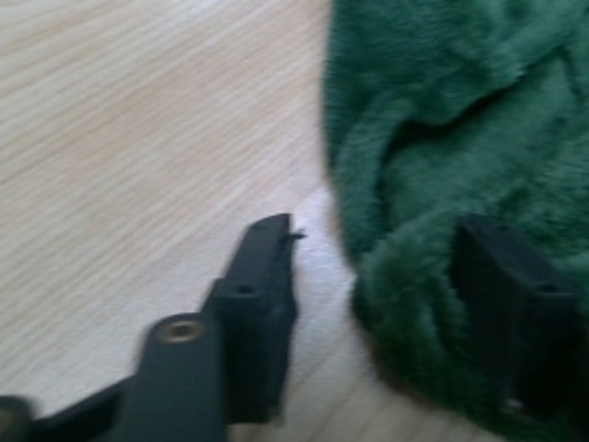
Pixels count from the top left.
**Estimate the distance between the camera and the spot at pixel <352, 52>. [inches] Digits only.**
5

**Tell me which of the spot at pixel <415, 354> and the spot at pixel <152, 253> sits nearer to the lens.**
spot at pixel <415, 354>

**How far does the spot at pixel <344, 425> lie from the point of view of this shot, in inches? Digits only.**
4

